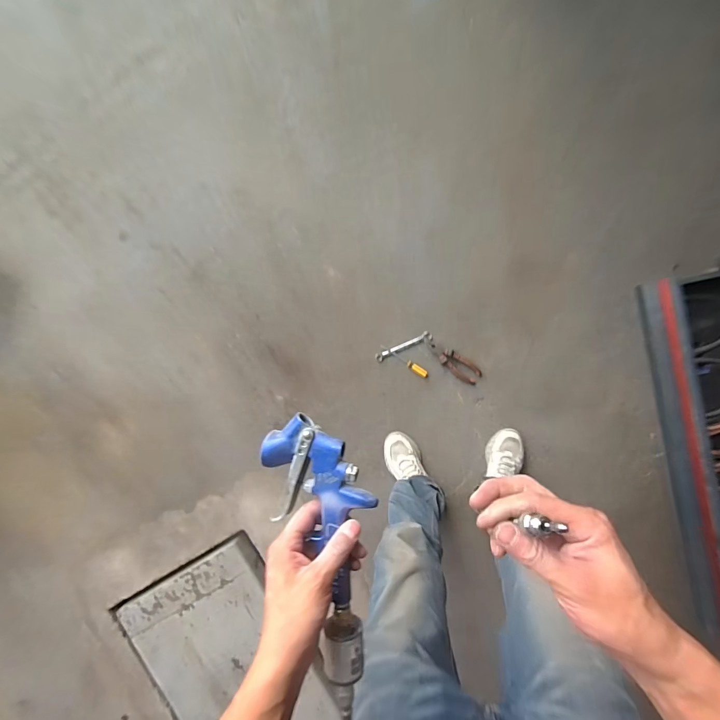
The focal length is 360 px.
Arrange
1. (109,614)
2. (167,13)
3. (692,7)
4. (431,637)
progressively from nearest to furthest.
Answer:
(431,637) < (692,7) < (167,13) < (109,614)

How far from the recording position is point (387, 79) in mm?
1077

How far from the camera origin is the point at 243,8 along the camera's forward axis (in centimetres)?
110.4

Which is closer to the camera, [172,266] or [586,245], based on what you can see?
[586,245]

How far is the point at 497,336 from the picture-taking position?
1082mm

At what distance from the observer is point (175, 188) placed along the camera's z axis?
3.879 feet

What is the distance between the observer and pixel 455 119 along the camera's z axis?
3.565 feet

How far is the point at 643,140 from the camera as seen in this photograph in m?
0.998

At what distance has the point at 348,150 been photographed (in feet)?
3.708

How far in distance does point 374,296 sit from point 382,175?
376 mm

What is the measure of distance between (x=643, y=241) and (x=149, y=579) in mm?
1936

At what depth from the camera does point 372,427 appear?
1161 mm

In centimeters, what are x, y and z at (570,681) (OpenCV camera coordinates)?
(25.7, 39.2, 44.0)

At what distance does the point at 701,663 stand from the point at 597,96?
1.294 meters

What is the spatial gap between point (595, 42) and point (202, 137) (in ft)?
3.853

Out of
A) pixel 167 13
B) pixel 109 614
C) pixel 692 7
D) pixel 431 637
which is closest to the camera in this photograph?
pixel 431 637

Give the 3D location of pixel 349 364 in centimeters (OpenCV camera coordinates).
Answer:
(-3.4, 1.4, 114.9)

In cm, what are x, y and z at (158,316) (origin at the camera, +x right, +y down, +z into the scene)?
(-71.0, -15.3, 127.6)

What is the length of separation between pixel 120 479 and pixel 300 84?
1.430 m

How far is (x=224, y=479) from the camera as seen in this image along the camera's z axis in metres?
1.212

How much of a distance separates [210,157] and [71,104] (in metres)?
0.509

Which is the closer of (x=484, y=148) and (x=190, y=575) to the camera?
(x=484, y=148)

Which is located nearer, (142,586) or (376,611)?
(376,611)
